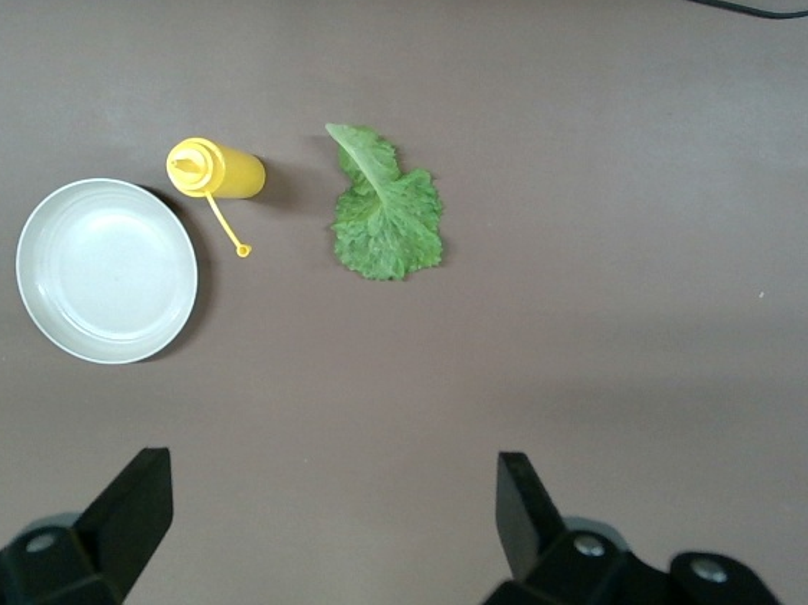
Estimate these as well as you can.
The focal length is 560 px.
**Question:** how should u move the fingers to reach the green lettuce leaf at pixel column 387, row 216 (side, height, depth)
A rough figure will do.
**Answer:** From the current fingertip position, the green lettuce leaf at pixel column 387, row 216 is reached by moving 3 cm to the right, 6 cm up and 40 cm forward.

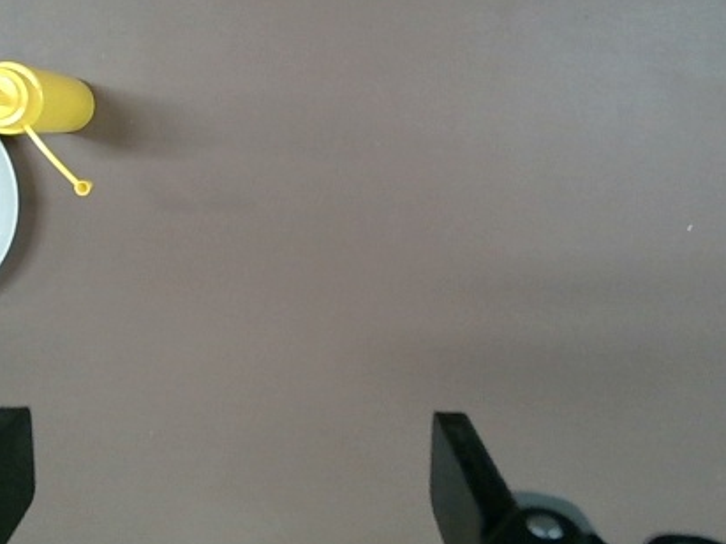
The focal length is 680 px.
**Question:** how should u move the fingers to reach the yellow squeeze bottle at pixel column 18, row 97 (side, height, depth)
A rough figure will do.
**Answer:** From the current fingertip position, the yellow squeeze bottle at pixel column 18, row 97 is reached by moving 16 cm to the left, 8 cm up and 29 cm forward.

